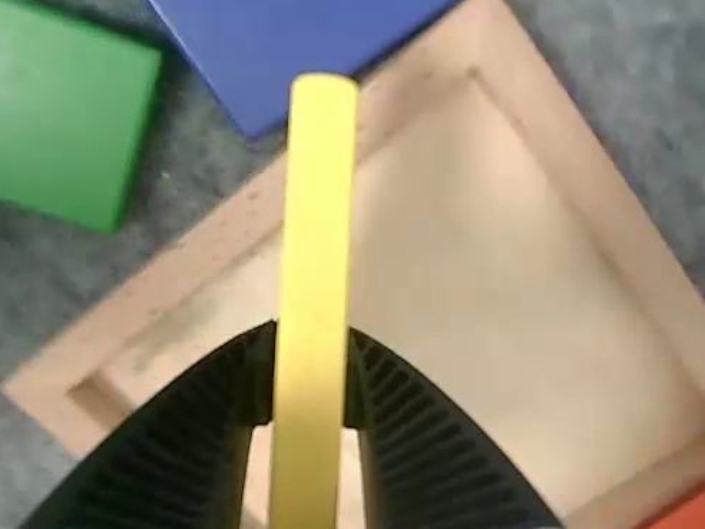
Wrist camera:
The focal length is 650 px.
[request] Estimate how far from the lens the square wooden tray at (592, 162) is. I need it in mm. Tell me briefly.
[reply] The camera is separated from the square wooden tray at (592, 162) by 125 millimetres.
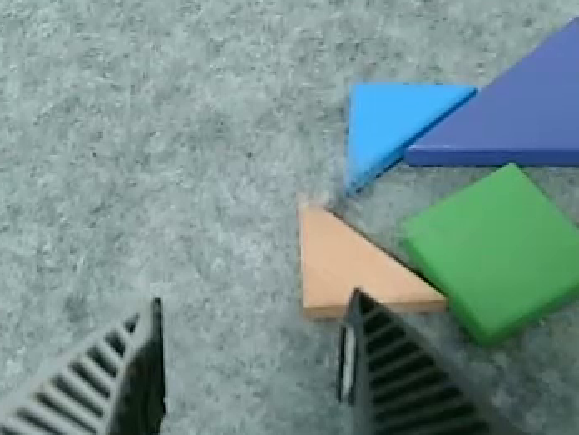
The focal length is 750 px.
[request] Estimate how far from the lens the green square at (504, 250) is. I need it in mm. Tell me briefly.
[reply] The camera is separated from the green square at (504, 250) by 175 millimetres.
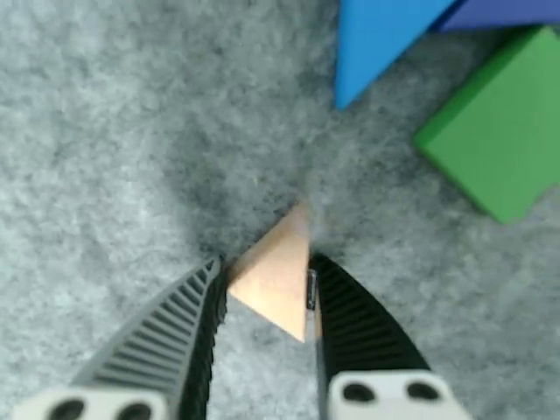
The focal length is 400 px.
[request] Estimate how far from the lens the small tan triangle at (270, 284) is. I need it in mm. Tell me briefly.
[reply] The camera is separated from the small tan triangle at (270, 284) by 113 millimetres.
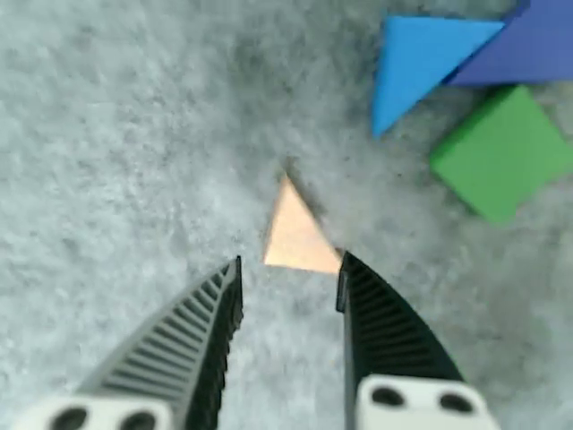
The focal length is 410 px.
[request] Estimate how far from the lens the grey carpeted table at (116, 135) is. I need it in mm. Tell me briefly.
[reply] The camera is separated from the grey carpeted table at (116, 135) by 128 millimetres.
